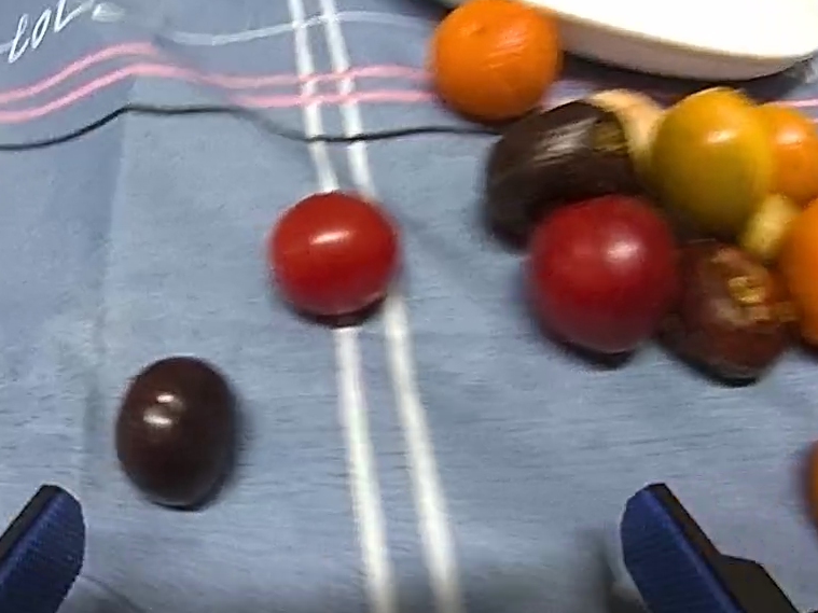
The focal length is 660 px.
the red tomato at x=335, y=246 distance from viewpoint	15.8 cm
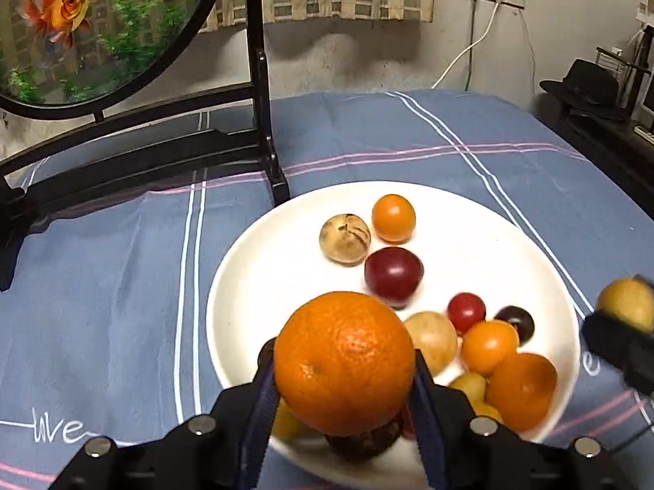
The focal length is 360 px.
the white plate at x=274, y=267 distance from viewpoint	27.1 cm
